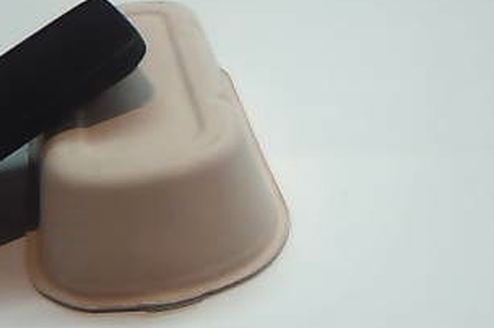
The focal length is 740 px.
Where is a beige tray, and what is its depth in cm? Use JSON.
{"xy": [164, 213], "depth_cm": 28.1}
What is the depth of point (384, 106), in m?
0.388
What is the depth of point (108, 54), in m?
0.307
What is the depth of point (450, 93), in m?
0.392
